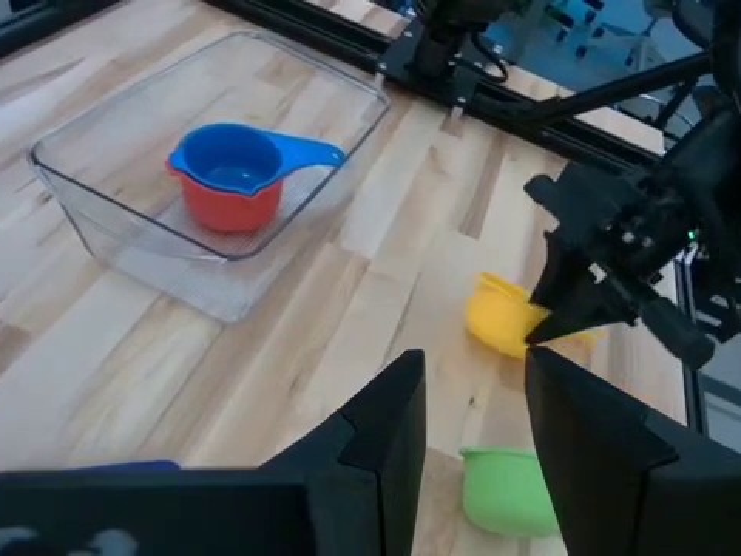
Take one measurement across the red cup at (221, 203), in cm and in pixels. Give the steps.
True size ≈ 7.5 cm
Opposite edges: (184, 199), (277, 210)
Size in the image = √((277 - 184)² + (210 - 199)²) = 94 px
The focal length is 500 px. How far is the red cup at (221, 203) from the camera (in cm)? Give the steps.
Distance = focal length · true size / size in the image = 500 · 7.5 / 94 = 39.9 cm
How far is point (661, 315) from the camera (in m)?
0.30
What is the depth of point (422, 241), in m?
0.50
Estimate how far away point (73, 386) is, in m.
0.32
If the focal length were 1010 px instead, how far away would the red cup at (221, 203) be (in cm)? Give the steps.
Distance = focal length · true size / size in the image = 1010 · 7.5 / 94 = 80.6 cm
